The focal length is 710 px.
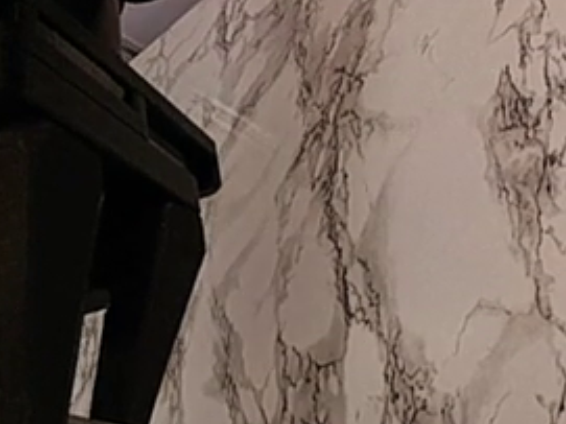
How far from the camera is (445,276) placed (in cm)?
30.4

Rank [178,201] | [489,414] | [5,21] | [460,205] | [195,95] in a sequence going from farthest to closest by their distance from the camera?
[195,95], [460,205], [489,414], [178,201], [5,21]

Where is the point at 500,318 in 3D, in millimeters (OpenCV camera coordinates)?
(87, 42, 271)

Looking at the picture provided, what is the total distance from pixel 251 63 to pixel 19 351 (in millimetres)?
463

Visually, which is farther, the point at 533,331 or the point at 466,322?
the point at 466,322

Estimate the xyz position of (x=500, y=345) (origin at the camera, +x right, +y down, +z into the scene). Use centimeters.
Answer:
(8.6, 5.2, 26.6)

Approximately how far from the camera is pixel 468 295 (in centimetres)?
28.9

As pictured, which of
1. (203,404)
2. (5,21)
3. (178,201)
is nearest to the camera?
(5,21)

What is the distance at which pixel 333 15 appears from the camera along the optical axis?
1.587 feet

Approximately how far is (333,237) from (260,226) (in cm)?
7.1

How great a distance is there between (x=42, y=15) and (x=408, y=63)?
0.300m

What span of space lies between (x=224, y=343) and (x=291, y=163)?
4.65 inches

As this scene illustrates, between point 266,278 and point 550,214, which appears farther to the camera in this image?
point 266,278

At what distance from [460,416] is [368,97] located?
0.205 meters

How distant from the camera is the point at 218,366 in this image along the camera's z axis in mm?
408

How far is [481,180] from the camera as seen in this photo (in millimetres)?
312

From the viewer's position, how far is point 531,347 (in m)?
0.254

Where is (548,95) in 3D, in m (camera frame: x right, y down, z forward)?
(0.118, -0.055, 0.302)

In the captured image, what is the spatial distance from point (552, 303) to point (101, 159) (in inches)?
7.73

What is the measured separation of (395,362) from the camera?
30.5cm

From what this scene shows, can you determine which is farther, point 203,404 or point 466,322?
point 203,404

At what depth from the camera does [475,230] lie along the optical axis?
30.1 centimetres

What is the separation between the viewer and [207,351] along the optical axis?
1.392ft
